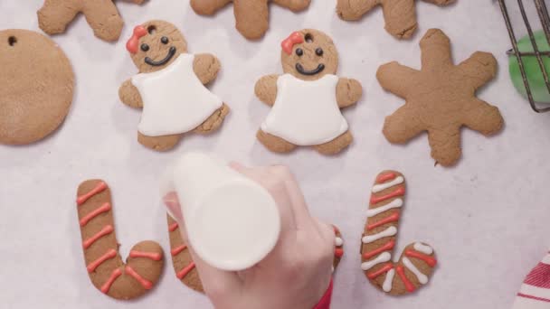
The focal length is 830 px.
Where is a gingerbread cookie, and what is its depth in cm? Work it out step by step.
Pixel: (440, 98)
Edges: (436, 29), (441, 164)
Apparent size = √((441 - 436)² + (164 - 29)²) = 135 px
Real size ≈ 9.7 cm
Depth = focal length · real size / apparent size = 830 · 9.7 / 135 = 59.6 cm
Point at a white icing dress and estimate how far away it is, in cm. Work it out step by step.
Pixel: (174, 98)
Edges: (137, 126), (201, 82)
Apparent size = √((201 - 137)² + (126 - 82)²) = 78 px
Real size ≈ 5.5 cm
Depth = focal length · real size / apparent size = 830 · 5.5 / 78 = 58.5 cm
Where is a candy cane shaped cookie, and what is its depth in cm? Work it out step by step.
Pixel: (385, 241)
Edges: (379, 174), (402, 294)
Apparent size = √((402 - 379)² + (294 - 174)²) = 122 px
Real size ≈ 8.8 cm
Depth = focal length · real size / apparent size = 830 · 8.8 / 122 = 59.9 cm
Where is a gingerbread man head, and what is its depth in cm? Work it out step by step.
Pixel: (156, 45)
Edges: (131, 54), (183, 35)
Apparent size = √((183 - 131)² + (54 - 35)²) = 55 px
Real size ≈ 4.0 cm
Depth = focal length · real size / apparent size = 830 · 4.0 / 55 = 60.4 cm
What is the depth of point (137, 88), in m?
0.59
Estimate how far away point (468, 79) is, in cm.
59.1
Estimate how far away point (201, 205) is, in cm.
39.5
